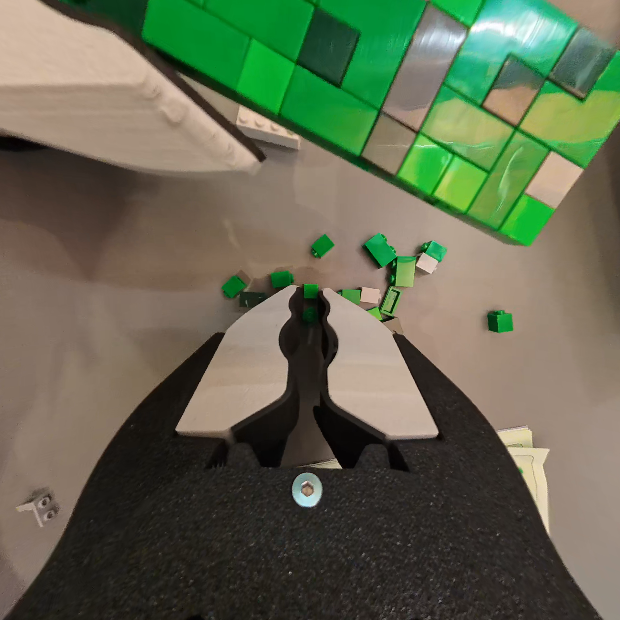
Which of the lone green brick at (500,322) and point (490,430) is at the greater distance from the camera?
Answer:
the lone green brick at (500,322)
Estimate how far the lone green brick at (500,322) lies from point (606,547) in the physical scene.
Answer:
159 mm
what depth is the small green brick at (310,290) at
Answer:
141 mm
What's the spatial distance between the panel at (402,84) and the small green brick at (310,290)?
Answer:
101 mm
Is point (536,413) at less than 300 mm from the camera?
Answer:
yes
